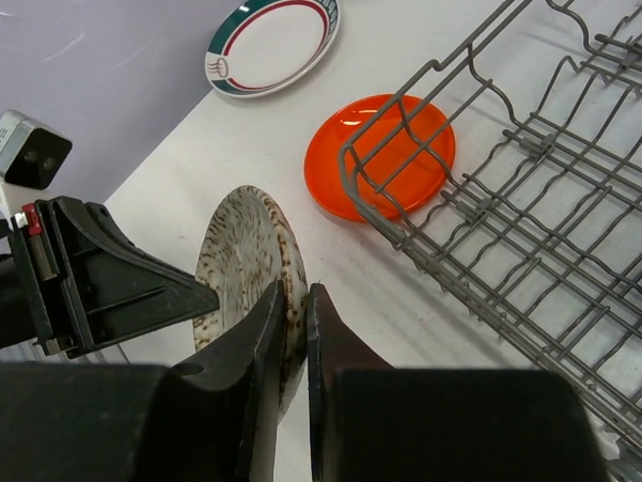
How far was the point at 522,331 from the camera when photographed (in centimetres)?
32.8

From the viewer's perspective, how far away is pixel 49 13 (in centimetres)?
47.1

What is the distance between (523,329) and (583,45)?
291mm

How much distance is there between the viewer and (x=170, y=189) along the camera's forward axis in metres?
0.544

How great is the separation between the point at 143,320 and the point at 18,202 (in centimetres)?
10.9

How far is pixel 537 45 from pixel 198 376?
489mm

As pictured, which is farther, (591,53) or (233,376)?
(591,53)

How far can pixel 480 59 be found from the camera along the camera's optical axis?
44.9cm

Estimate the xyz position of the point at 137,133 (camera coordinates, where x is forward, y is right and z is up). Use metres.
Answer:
(0.613, -0.271, 0.159)

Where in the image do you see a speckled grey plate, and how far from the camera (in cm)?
(236, 265), 22.9 cm

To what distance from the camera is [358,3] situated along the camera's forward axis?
553mm

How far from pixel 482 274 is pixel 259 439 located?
0.306 metres

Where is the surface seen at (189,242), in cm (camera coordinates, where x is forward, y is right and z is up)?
(49.6, -15.6, -0.1)

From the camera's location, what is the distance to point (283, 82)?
1.710ft

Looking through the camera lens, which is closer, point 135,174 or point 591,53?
point 591,53

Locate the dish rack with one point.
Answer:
(530,199)

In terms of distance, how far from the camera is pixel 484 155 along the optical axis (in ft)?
1.315

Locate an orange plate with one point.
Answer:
(380, 157)

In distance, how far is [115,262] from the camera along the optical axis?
0.266 meters
